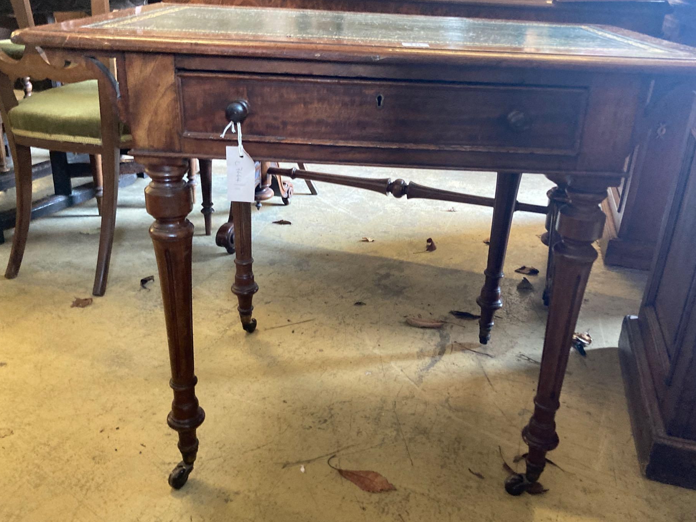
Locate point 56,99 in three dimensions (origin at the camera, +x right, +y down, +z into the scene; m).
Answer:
(-1.05, -0.58, 2.08)

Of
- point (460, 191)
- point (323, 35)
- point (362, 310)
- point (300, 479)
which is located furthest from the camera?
point (460, 191)

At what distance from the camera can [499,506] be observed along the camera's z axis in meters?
1.24

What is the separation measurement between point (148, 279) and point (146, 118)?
123 cm

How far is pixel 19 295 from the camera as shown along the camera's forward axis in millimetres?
1991

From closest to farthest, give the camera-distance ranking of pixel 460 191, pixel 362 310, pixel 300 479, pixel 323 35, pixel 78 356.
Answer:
pixel 323 35 → pixel 300 479 → pixel 78 356 → pixel 362 310 → pixel 460 191

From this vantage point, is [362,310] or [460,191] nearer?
[362,310]

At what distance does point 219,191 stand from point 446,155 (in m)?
2.28

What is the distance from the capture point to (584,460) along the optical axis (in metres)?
1.38

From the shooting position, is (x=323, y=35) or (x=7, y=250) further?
(x=7, y=250)

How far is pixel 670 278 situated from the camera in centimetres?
152

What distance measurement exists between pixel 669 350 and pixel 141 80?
1341 millimetres

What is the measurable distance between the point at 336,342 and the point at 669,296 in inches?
37.2

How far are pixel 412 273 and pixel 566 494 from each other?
1123 millimetres

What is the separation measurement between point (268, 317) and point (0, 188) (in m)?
1.52

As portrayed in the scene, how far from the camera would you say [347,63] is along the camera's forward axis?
920mm

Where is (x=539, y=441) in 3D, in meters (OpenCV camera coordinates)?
(0.40, 0.38, 1.21)

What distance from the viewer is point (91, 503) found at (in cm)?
121

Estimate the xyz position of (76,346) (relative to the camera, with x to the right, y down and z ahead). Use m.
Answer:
(-0.81, 0.25, 1.73)

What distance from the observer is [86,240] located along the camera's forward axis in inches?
95.5

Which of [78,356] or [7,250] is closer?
[78,356]

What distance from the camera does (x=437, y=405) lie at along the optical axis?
154cm

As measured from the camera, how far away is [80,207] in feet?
9.05
